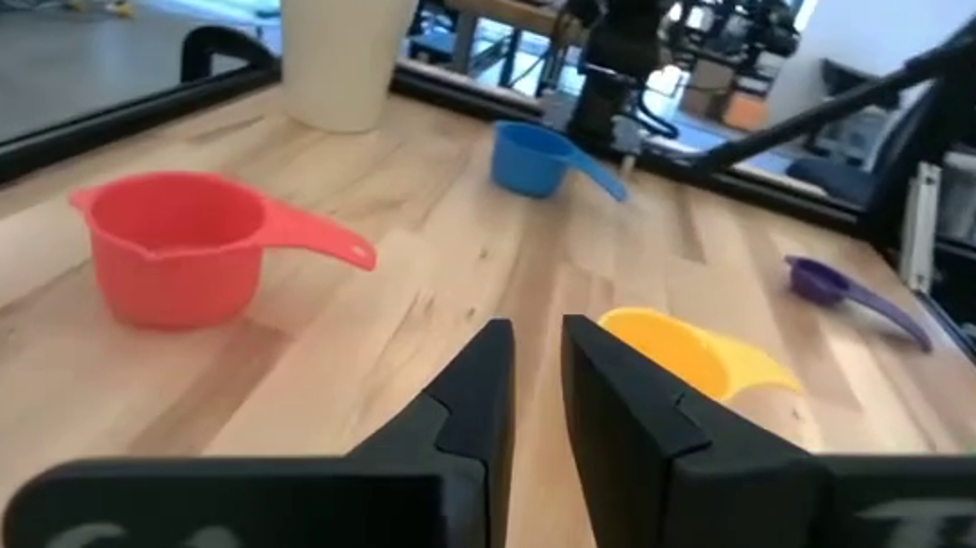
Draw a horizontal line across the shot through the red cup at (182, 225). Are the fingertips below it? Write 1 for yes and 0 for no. 1
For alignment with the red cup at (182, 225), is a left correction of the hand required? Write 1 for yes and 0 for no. 1
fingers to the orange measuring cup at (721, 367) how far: Around 10.1 in
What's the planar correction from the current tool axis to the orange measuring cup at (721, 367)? Right 4.9 in and down 4.8 in
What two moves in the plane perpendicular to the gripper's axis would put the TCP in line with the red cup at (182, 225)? Left 7.3 in and down 2.0 in
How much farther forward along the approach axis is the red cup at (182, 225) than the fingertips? Around 8.8 in
